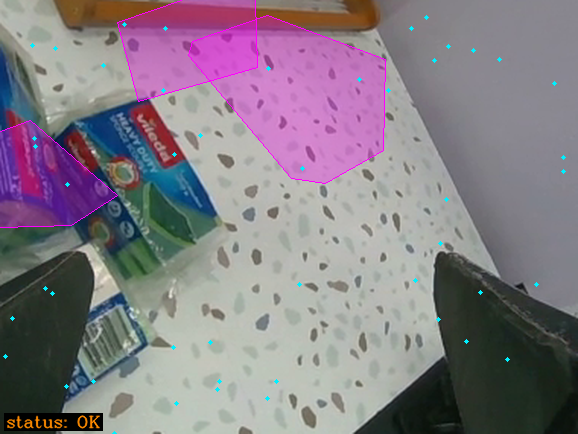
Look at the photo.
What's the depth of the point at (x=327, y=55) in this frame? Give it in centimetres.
Somewhere near 77 cm.
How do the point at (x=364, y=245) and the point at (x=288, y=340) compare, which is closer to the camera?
The point at (x=288, y=340) is closer to the camera.
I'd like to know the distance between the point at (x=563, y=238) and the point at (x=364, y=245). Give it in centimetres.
~34 cm
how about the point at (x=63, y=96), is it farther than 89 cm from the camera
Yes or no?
No
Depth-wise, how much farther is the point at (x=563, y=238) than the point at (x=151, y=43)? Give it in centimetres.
That's about 27 cm.
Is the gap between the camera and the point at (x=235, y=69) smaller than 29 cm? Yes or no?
No
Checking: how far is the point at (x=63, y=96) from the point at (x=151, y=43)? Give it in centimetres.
Estimated: 12 cm.
